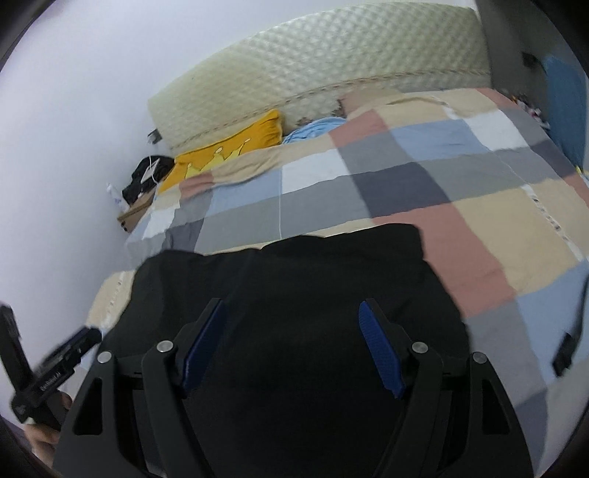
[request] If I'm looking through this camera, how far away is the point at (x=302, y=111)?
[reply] 89.6cm
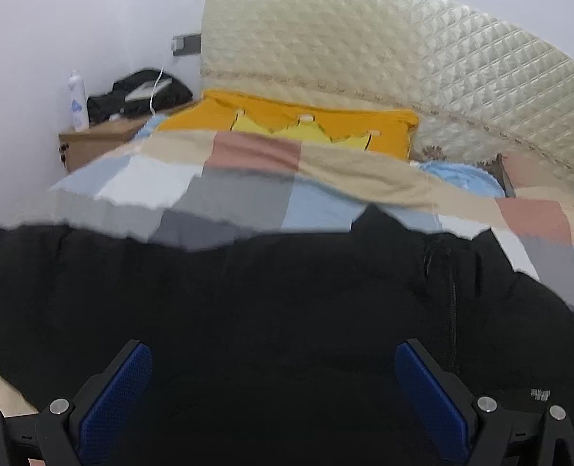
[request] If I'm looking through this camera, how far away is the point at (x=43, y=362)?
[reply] 16.8cm
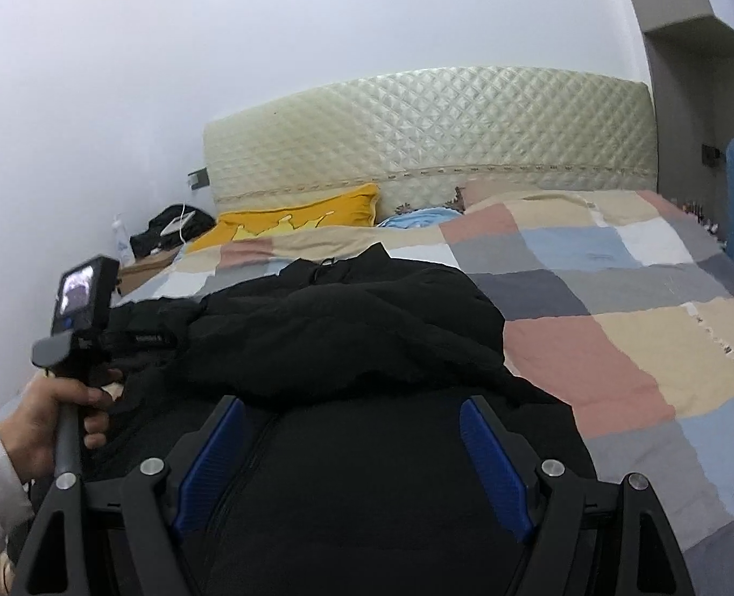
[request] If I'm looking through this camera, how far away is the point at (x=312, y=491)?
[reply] 21.5cm
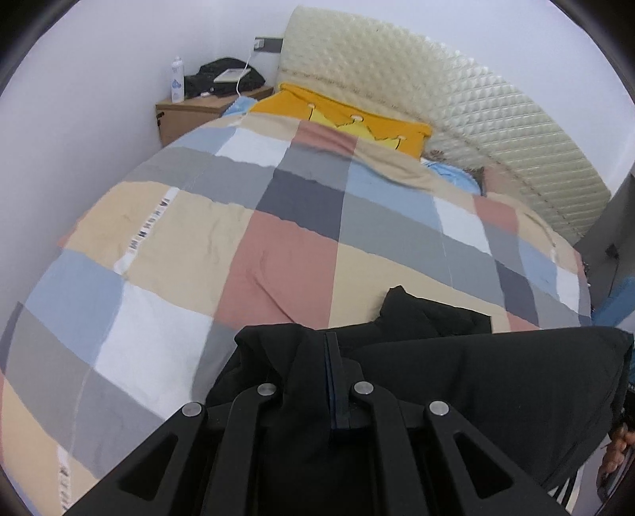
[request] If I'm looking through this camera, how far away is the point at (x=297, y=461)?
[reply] 6.6cm
